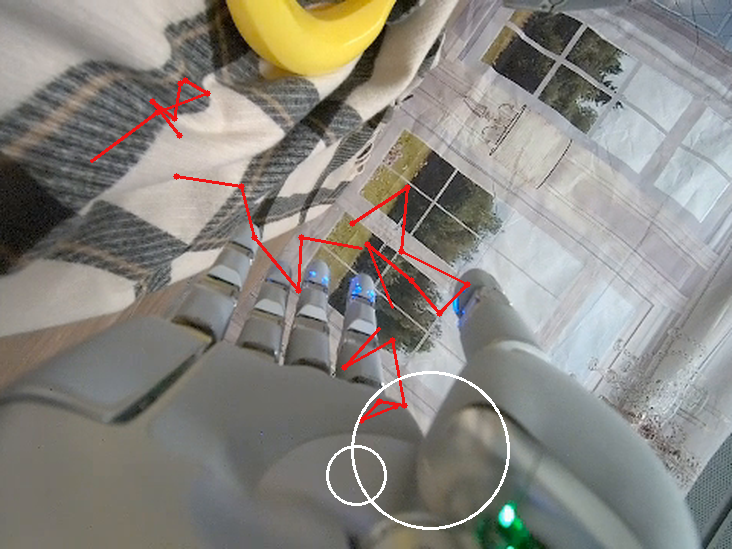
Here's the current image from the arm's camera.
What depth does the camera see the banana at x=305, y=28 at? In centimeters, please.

21.0

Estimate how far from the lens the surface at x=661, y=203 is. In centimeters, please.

67.5

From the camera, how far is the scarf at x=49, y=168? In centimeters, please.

12.9

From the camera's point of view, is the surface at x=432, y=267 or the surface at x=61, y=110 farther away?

surface at x=432, y=267

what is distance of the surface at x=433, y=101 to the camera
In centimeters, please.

68.5

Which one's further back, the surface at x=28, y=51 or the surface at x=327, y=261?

surface at x=327, y=261

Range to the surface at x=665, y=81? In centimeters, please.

69.4

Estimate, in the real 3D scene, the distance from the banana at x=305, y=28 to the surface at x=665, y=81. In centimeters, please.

79.6

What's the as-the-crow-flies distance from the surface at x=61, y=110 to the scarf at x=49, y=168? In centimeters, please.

2.2

